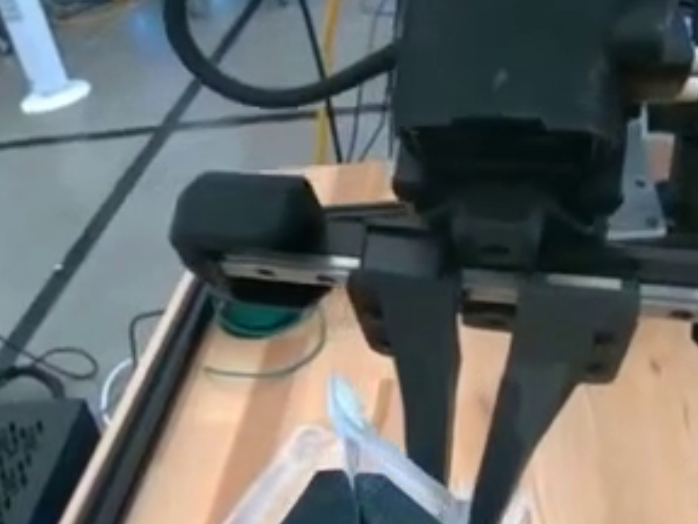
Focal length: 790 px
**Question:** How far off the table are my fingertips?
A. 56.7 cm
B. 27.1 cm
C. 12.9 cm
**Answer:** B.

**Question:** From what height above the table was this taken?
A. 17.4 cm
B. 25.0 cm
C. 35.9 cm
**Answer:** C.

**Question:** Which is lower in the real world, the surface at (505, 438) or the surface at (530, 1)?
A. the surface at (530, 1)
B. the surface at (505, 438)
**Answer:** B.

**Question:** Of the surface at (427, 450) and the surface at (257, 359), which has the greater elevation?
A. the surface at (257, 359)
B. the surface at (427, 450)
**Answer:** B.

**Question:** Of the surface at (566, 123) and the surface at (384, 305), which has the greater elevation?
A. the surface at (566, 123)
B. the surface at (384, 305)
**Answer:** A.

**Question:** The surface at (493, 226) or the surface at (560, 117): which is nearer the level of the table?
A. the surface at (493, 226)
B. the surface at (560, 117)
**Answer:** A.

